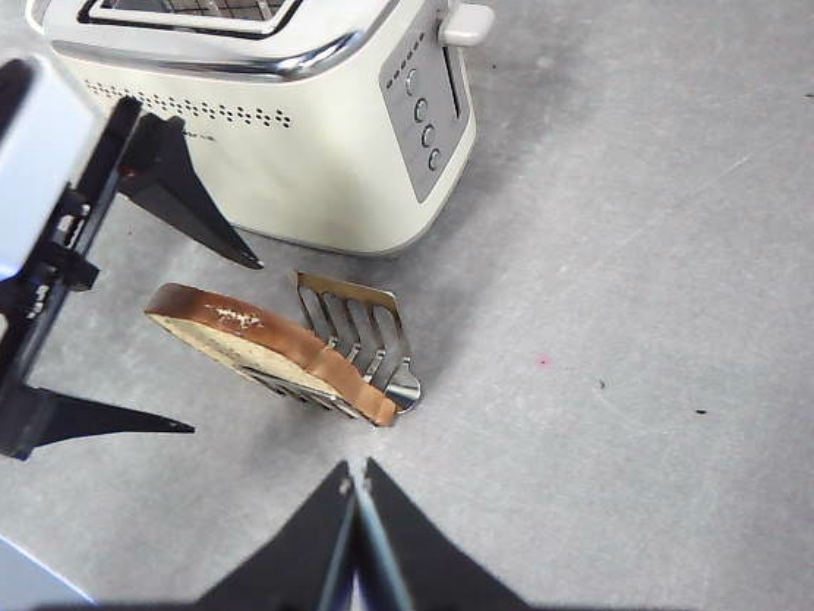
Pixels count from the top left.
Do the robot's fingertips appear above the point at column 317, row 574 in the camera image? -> yes
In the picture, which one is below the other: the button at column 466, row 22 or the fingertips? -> the fingertips
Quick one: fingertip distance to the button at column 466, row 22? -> about 33.1cm
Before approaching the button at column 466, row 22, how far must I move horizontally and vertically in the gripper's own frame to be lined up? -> 6.1cm to the right / 10.8cm up
